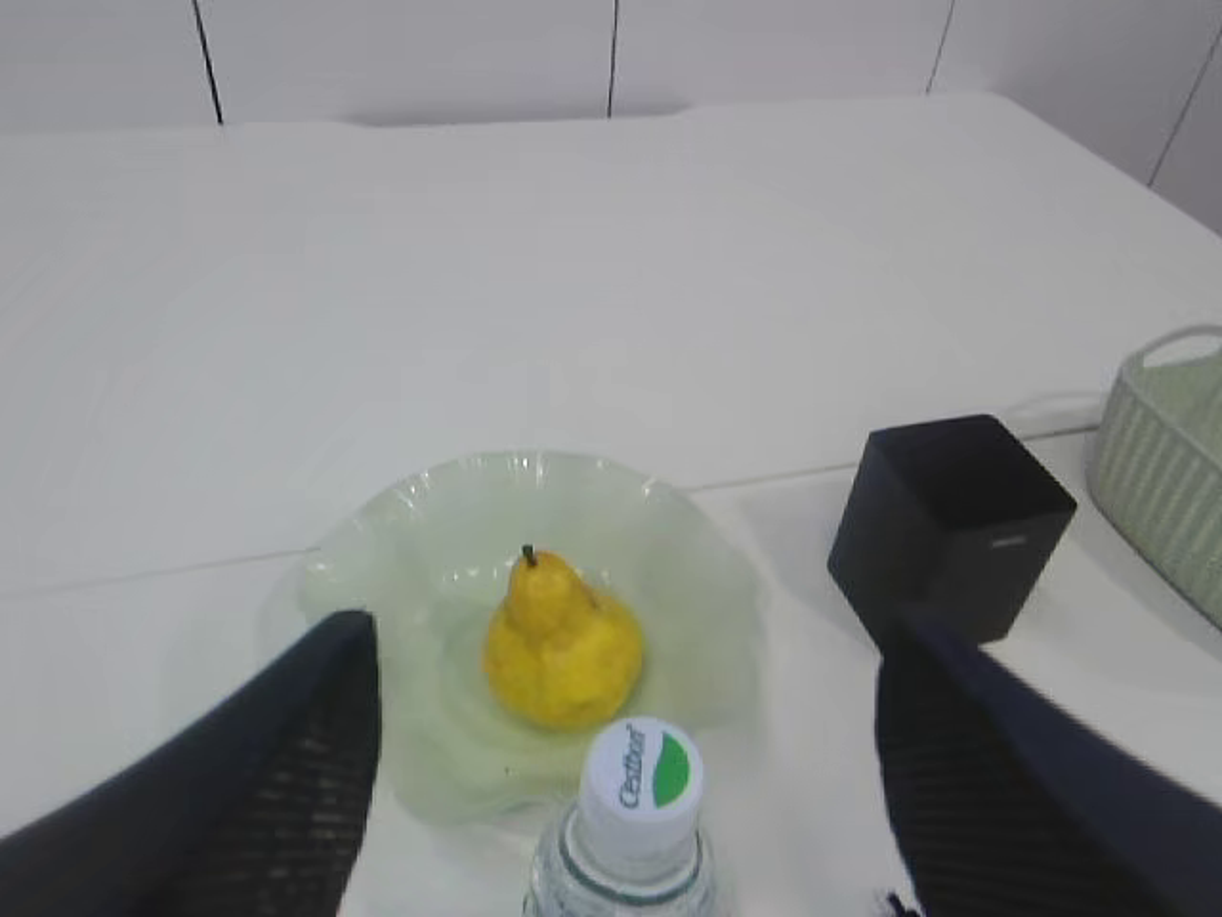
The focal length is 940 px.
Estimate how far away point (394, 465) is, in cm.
58.5
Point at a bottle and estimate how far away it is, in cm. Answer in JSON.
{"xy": [625, 854], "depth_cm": 25.6}
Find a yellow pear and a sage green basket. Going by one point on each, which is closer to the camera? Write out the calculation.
Yellow pear: at (566, 644), depth ≈ 41.4 cm
Sage green basket: at (1156, 463), depth ≈ 53.7 cm
Depths: 41.4 < 53.7
Closer to the camera: yellow pear
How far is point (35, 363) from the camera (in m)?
0.639
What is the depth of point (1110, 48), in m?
1.138
